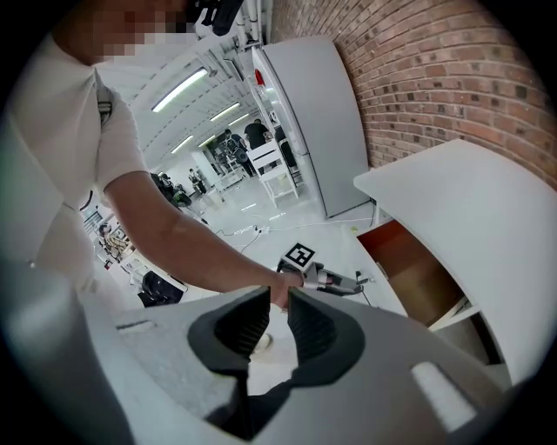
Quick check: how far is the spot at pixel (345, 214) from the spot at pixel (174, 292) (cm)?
236.3 centimeters
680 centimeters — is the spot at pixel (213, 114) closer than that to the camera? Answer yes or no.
yes
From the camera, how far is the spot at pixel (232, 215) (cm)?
248.6 centimeters
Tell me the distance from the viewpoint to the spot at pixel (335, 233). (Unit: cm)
115.2 centimeters
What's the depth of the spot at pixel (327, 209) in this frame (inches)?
48.6 inches
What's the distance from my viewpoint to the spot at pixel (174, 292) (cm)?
140.4 centimeters
